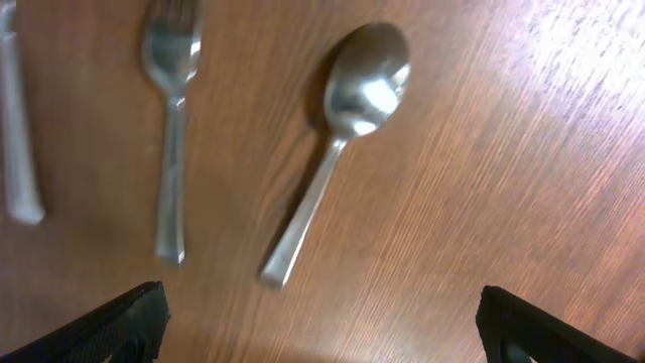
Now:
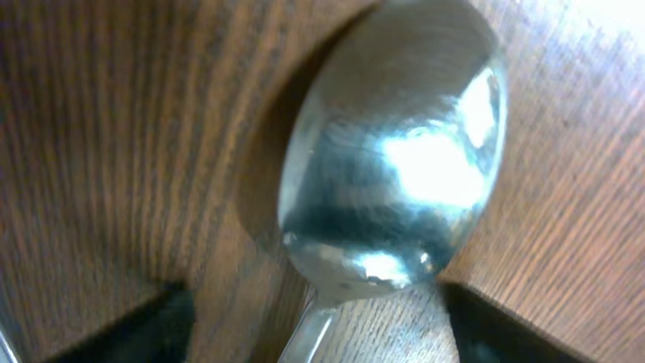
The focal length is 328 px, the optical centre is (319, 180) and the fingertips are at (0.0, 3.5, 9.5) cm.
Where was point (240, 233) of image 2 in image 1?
[302, 116]
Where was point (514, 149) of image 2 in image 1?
[418, 85]
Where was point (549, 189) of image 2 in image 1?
[433, 103]
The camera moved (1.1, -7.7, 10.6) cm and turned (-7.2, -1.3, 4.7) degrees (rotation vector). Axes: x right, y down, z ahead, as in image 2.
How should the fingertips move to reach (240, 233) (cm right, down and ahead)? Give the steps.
Match in image 1: (302, 116)
Lens distortion: small
With the camera's turn undone = (302, 116) rotated by (7.2, 1.3, -4.7) degrees = (302, 73)
Shift in y = 73 - 233 = -160 px
Pixels from centre = 73 - 180 = -107 px
Depth = (focal length × move down - pixels from centre × move ahead) / shift = (328 × (-7.7) - (-107) × 10.6) / (-160) = (-2525.6 - (-1134.2)) / (-160) = -1391.4 / (-160) = 8.7 cm
Right of the camera = (x - centre x) × depth / focal length = (240 - 319) × 8.7 / 328 = -2.1 cm
Down from the camera = (y - centre y) × depth / focal length = (233 - 180) × 8.7 / 328 = 1.4 cm
Offset = (right, down, depth) - fingertips = (-2.1, 1.4, 8.7) - (0.0, 3.5, 9.5) = (-2.1, -2.1, -0.8) cm
Between the fingers? no
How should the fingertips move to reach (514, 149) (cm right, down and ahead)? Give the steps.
Match in image 1: (418, 85)
Lens distortion: small
With the camera's turn undone = (418, 85) rotated by (7.2, 1.3, -4.7) degrees = (421, 29)
Shift in y = 29 - 149 = -120 px
Pixels from centre = 29 - 180 = -151 px
Depth = (focal length × move down - pixels from centre × move ahead) / shift = (328 × (-7.7) - (-151) × 10.6) / (-120) = (-2525.6 - (-1600.6)) / (-120) = -925 / (-120) = 7.7 cm
Right of the camera = (x - centre x) × depth / focal length = (514 - 319) × 7.7 / 328 = 4.6 cm
Down from the camera = (y - centre y) × depth / focal length = (149 - 180) × 7.7 / 328 = -0.7 cm
Offset = (right, down, depth) - fingertips = (4.6, -0.7, 7.7) - (0.0, 3.5, 9.5) = (4.6, -4.2, -1.8) cm
Between the fingers? no
